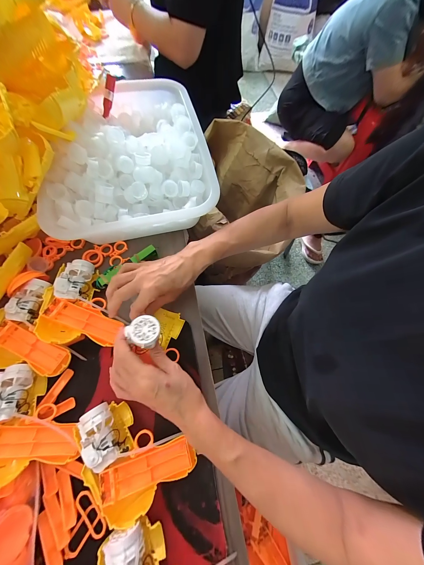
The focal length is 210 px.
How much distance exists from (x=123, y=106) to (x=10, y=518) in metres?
0.704

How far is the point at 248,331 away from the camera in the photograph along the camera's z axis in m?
0.485

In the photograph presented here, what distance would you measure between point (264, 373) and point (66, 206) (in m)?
0.476

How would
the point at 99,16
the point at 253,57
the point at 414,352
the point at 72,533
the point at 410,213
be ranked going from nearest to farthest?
the point at 414,352 → the point at 410,213 → the point at 72,533 → the point at 99,16 → the point at 253,57

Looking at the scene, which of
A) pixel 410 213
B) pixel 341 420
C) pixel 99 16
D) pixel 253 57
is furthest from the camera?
pixel 253 57

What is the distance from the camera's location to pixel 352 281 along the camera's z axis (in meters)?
0.225

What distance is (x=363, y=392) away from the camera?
0.632 ft

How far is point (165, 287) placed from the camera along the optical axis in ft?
0.990

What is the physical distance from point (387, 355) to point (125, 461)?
1.061 feet

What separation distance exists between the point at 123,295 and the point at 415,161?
36.0cm

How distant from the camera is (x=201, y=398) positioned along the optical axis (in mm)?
266

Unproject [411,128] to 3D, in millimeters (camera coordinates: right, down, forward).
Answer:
(474, -366, 491)

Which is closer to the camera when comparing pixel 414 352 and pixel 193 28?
pixel 414 352

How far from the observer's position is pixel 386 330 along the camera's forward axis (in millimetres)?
187

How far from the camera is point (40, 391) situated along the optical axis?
0.305 meters

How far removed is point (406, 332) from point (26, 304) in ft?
1.571

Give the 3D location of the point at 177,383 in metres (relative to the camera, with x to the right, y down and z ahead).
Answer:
(-0.042, 0.126, 0.258)

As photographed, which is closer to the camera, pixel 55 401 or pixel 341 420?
pixel 341 420

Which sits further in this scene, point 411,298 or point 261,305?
point 261,305

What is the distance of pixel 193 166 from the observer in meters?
0.397

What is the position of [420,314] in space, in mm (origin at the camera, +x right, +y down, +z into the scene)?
(165, 25, 164)

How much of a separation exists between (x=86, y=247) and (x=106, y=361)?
22.2cm

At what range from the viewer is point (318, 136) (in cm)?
105.8
